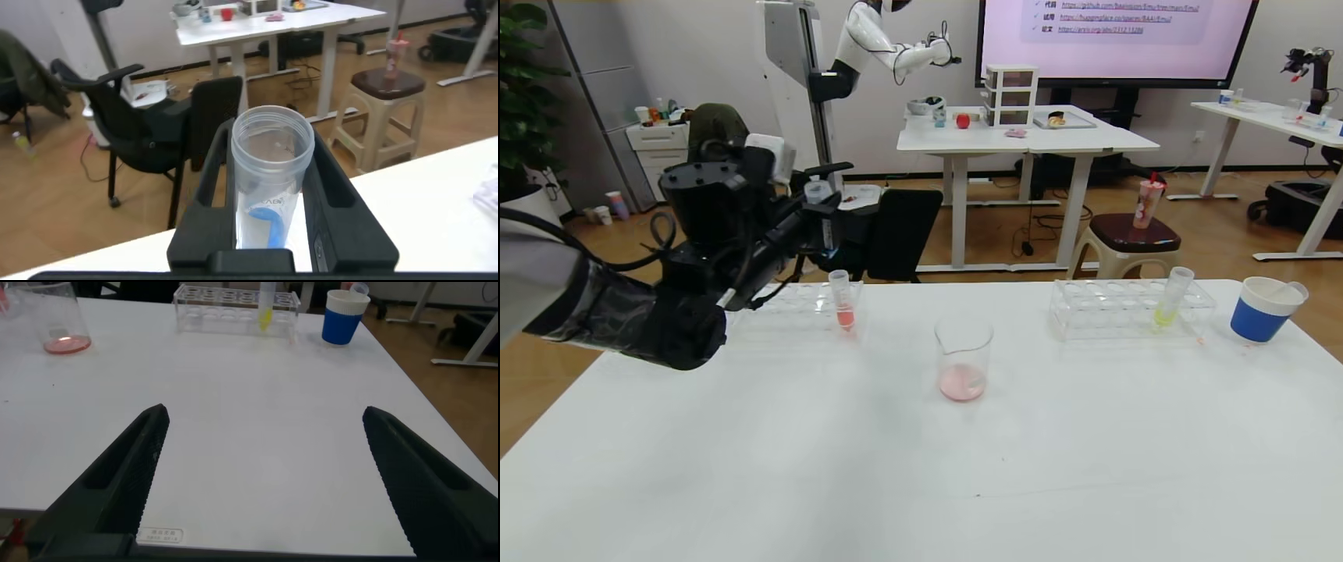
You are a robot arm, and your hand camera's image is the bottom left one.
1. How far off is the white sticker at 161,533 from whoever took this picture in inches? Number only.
8.6
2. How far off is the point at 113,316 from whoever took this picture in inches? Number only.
21.8
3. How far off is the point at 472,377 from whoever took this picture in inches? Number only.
76.2
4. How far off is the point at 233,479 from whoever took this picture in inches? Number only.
10.5
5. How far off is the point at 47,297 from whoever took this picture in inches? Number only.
14.2
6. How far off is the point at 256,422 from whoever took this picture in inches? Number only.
13.1
